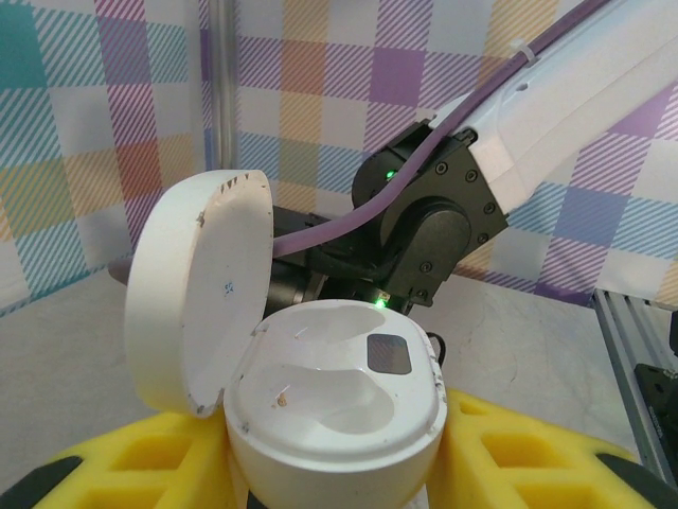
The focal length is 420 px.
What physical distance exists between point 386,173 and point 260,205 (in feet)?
0.531

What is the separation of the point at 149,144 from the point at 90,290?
0.268 m

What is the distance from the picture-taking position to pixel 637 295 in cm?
68.1

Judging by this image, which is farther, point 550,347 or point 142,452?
point 550,347

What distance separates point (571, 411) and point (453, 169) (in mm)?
367

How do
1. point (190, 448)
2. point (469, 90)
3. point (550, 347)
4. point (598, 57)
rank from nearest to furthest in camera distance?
point (190, 448), point (598, 57), point (550, 347), point (469, 90)

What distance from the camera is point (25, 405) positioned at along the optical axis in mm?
387

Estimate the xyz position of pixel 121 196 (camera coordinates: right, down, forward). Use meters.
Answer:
(-0.340, -0.095, 0.664)

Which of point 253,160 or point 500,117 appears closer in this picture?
point 500,117

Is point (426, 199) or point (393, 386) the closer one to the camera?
point (393, 386)

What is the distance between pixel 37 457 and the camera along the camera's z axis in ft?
1.120

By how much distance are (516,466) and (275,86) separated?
32.18 inches

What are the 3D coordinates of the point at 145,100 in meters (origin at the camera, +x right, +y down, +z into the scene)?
(-0.304, -0.252, 0.669)

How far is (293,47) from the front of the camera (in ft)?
2.460

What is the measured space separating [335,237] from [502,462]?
0.145 metres

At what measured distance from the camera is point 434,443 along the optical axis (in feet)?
0.215

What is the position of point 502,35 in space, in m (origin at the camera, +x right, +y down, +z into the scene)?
(0.258, -0.334, 0.626)

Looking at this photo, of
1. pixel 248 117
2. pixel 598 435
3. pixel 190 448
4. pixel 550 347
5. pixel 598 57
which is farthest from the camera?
pixel 248 117

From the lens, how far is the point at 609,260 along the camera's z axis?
679mm

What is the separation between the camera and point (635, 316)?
626 mm

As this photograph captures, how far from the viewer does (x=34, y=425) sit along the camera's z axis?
14.52 inches

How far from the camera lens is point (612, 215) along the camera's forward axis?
65.4 centimetres

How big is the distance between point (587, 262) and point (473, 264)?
18.5 cm
